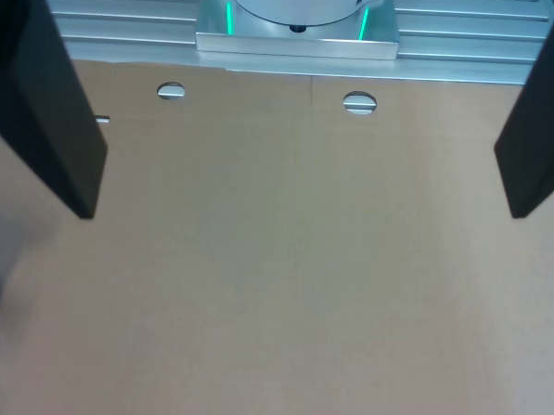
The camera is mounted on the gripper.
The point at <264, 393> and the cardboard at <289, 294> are 71 millimeters apart.
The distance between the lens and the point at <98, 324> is 372 millimeters.
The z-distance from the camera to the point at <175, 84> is 527 millimeters.
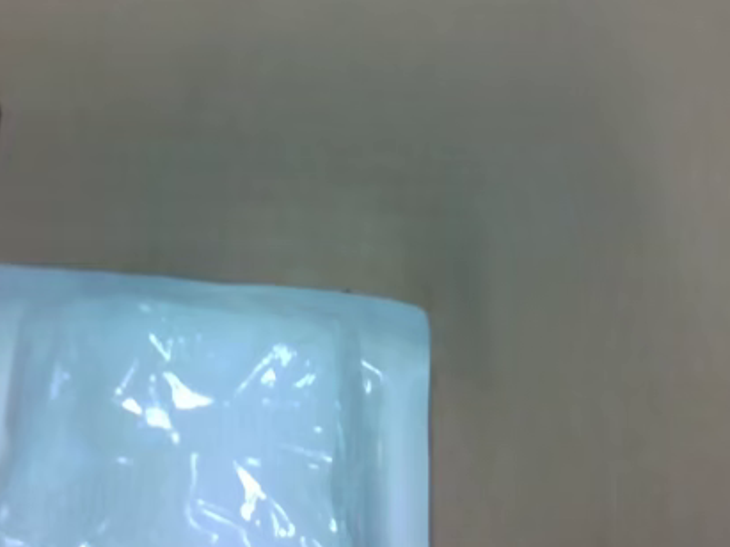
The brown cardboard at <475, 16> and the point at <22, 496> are 132 millimeters apart.
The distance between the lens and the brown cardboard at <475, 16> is 221 millimeters.
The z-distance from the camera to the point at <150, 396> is 143 millimeters.
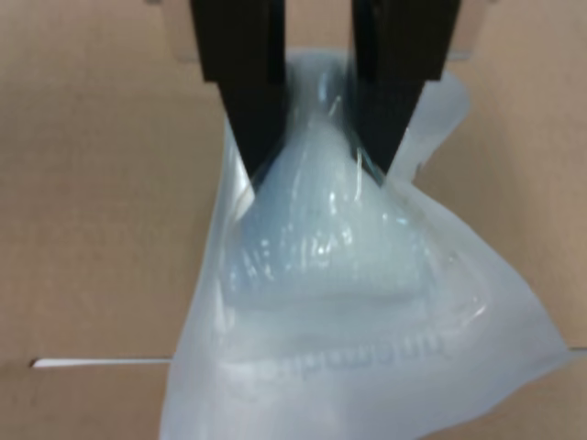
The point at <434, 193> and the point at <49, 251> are 99 millimeters apart.
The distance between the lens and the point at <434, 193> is 155 millimeters.
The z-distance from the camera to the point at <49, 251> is 134 millimeters.
